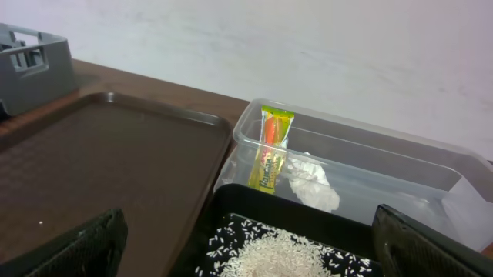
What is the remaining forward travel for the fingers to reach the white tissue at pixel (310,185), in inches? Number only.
7.9
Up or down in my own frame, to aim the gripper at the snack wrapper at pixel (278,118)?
down
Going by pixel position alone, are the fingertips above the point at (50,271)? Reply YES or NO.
YES
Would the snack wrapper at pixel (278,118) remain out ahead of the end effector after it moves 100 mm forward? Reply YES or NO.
YES
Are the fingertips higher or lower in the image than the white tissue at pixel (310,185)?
lower
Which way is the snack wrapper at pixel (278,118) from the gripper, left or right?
right
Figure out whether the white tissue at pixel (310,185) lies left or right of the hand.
right
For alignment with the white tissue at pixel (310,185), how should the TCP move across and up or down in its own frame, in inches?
right 3.4 / down 4.8
